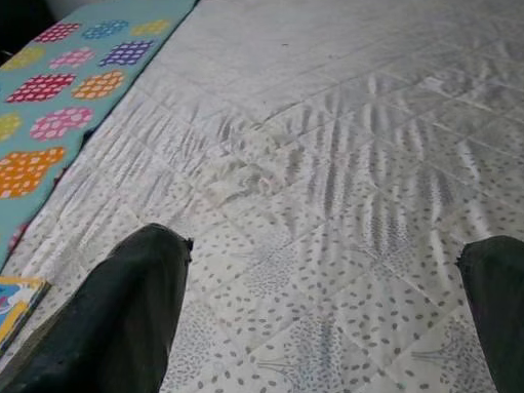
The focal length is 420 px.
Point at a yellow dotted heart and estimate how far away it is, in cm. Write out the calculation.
Position in the image: (29, 55)
Opposite edges: (0, 69), (42, 48)
Size in the image = √((42 − 0)² + (69 − 48)²) = 47 px
Real size ≈ 12.9 cm
Distance from the camera = focal length × real size ÷ size in the image = 420 × 12.9 ÷ 47 = 115.3 cm
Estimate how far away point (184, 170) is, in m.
0.711
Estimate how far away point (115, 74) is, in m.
1.026
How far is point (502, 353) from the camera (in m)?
0.086
